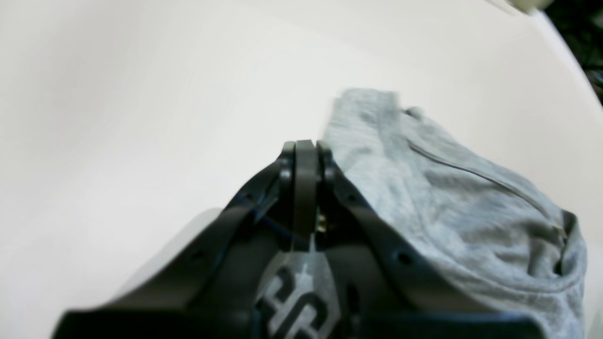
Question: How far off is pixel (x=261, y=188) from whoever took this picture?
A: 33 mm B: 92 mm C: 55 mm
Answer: B

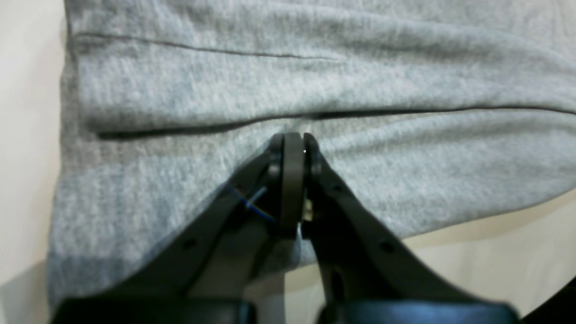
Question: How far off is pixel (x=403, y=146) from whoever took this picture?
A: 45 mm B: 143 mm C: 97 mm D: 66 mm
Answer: B

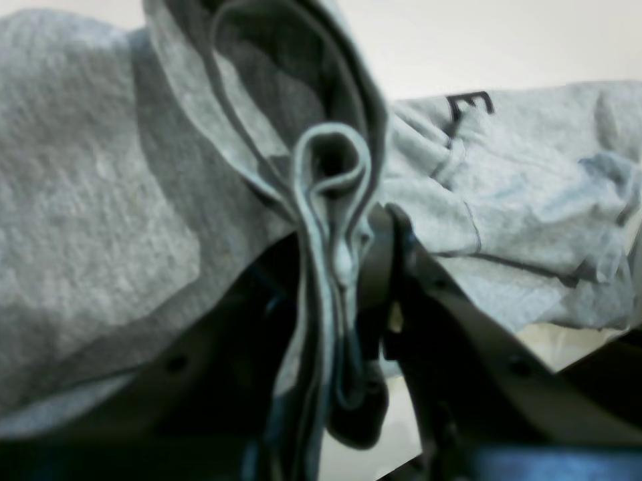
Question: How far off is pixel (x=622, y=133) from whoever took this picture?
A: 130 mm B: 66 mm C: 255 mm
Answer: C

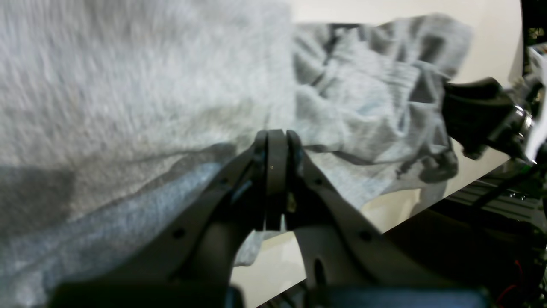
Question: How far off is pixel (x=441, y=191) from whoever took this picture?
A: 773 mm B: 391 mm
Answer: B

